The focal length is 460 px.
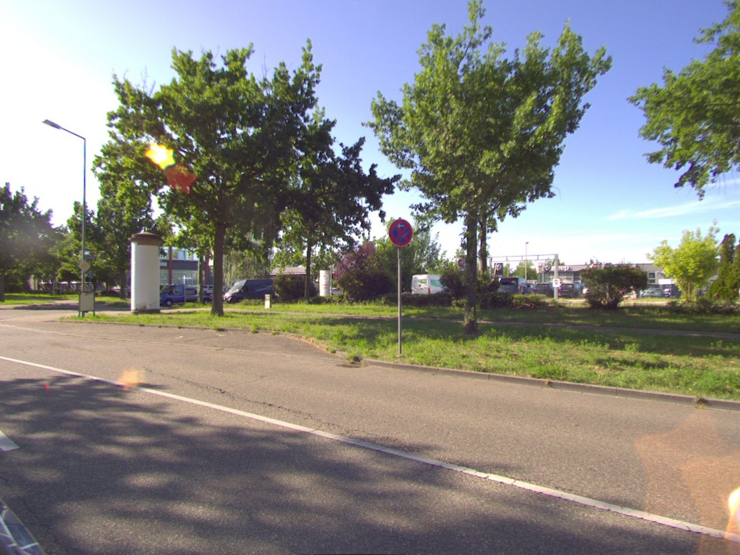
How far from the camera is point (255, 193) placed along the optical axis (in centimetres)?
1638

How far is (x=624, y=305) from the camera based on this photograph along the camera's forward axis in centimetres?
2002

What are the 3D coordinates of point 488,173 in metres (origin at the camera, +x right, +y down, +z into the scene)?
(2.64, -2.27, 10.39)

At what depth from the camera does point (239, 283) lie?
50769 mm

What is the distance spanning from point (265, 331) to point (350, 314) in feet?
24.9

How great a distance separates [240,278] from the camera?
55.1 meters

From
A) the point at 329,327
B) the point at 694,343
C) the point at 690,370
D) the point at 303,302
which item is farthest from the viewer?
the point at 303,302

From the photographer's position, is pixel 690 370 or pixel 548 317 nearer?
pixel 690 370

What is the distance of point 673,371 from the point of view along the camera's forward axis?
25.5 ft

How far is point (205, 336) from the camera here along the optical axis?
14688 mm

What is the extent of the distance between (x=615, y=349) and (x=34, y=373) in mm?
11590

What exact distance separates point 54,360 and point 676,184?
21.9 meters

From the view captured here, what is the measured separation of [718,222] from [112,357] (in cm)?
2840

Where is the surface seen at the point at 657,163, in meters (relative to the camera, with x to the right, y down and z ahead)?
(10.47, -4.04, 17.06)

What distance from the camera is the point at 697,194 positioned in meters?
20.5

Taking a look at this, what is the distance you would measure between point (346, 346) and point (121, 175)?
10306mm

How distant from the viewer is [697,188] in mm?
20580

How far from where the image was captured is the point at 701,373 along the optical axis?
25.3 feet

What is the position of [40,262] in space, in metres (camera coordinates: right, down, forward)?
(-29.77, -1.35, 40.97)

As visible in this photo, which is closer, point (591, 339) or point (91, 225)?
point (591, 339)

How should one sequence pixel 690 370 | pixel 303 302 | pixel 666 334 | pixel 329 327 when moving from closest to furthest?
pixel 690 370 → pixel 666 334 → pixel 329 327 → pixel 303 302

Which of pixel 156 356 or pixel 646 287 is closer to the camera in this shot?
pixel 156 356

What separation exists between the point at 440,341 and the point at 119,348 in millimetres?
8395
